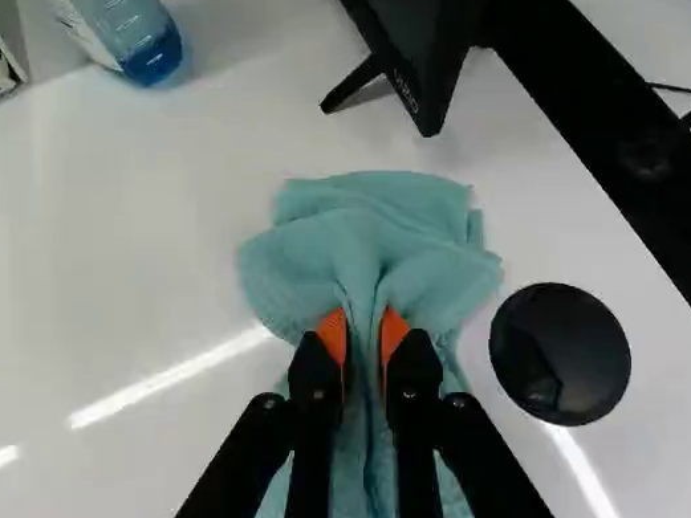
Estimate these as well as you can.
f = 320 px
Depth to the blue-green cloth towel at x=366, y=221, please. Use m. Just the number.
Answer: 0.188
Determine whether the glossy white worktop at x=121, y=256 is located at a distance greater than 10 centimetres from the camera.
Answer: Yes.
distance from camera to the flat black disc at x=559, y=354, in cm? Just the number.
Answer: 19.3
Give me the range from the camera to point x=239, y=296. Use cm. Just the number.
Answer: 22.1
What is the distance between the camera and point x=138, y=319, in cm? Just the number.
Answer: 22.2
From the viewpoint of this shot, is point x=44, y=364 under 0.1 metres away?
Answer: No.
